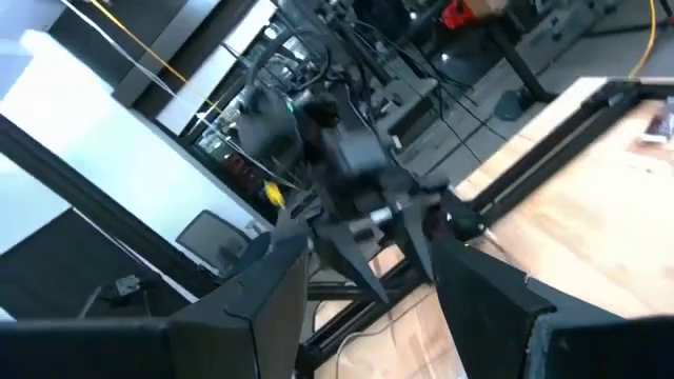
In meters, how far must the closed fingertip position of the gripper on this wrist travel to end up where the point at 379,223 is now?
0.211

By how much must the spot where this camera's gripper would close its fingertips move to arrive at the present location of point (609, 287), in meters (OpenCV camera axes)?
(0.277, 0.089, 0.258)

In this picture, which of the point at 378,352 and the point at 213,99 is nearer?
the point at 378,352

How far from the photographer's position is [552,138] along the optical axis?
1.947 feet

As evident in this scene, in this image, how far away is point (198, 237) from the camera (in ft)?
10.917

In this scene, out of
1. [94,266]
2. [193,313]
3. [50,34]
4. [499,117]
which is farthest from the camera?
[50,34]

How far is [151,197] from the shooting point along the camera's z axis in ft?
11.116

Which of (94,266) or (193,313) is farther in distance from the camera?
(94,266)

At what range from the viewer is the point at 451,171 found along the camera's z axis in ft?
8.721

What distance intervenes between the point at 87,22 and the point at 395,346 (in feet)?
12.844

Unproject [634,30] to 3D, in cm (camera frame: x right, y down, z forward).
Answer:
(186.1, -102.0, 216.9)

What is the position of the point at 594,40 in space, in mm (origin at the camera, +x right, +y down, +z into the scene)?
(1805, -1072, 2437)

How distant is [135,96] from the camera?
3320mm

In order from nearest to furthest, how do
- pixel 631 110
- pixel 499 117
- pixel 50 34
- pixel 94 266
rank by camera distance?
pixel 631 110 < pixel 94 266 < pixel 499 117 < pixel 50 34

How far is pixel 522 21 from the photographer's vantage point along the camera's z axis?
3203 millimetres

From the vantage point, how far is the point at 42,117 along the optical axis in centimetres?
314.9

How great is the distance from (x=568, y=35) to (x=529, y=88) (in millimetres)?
805

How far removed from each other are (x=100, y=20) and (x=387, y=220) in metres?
3.857

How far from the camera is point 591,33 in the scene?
255.0 cm

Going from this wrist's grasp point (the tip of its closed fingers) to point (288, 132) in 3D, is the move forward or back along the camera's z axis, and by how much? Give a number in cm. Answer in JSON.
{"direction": "forward", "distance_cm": 20.6}

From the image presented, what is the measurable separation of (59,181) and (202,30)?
3234 mm

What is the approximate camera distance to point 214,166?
3642mm

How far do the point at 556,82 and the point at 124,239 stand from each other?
2.783 m

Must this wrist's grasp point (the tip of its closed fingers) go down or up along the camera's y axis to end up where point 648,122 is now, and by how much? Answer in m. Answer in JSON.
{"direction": "up", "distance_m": 0.114}

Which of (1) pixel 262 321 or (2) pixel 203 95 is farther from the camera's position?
(2) pixel 203 95

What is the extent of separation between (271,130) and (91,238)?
2.492 meters

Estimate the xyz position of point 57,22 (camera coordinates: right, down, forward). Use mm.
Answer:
(-2606, -1511, 3070)
